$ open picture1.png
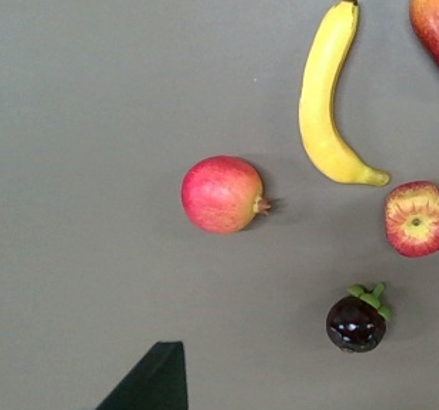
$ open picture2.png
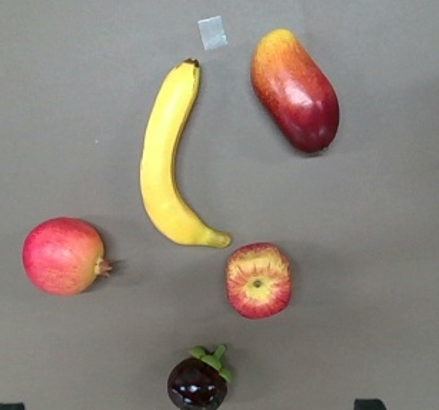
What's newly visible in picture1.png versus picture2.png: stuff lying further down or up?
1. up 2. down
2
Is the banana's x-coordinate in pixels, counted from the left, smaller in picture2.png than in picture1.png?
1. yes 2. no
1
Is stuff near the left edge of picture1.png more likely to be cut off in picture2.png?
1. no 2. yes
2
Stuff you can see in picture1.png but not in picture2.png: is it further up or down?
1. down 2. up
1
